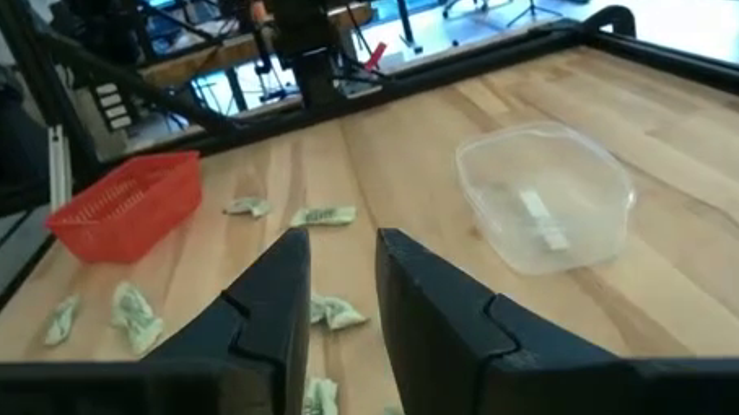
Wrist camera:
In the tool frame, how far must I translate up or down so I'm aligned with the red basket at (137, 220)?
down by 0.176 meters

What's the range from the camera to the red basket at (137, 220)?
around 0.522 meters

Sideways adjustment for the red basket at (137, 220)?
left by 0.173 meters

